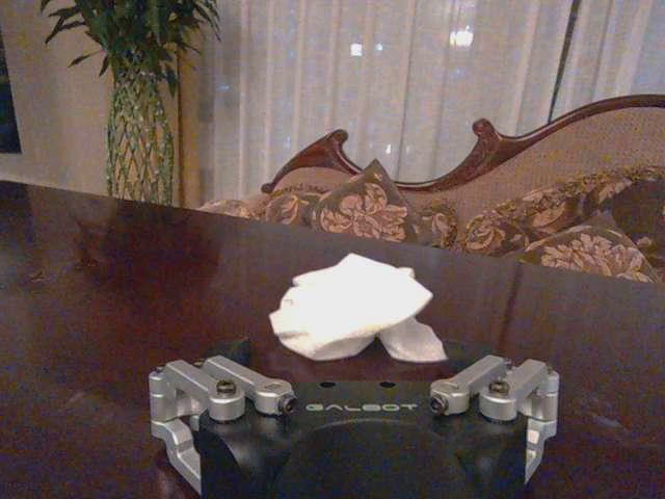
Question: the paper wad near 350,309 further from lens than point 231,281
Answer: No

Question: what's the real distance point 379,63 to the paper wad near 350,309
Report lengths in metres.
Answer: Approximately 2.24 m.

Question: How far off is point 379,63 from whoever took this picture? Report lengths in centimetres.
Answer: It's roughly 217 cm from the lens.

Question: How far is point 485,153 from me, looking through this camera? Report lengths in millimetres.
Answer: Estimated at 1569 mm.

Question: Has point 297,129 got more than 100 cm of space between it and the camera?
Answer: Yes

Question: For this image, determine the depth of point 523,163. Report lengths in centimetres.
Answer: It's 149 cm away.

